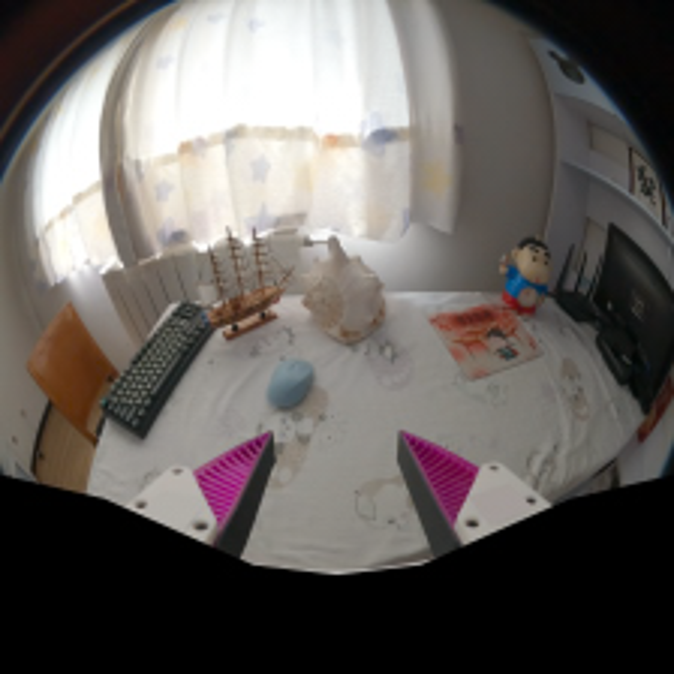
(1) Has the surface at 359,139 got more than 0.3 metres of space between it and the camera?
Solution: yes
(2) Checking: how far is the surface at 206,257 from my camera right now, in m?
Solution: 0.703 metres
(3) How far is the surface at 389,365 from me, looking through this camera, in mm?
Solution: 487 millimetres
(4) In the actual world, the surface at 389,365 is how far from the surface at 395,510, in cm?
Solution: 26.7 centimetres
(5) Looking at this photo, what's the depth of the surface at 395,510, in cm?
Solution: 28.7 centimetres
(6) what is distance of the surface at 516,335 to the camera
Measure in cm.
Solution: 54.2 centimetres
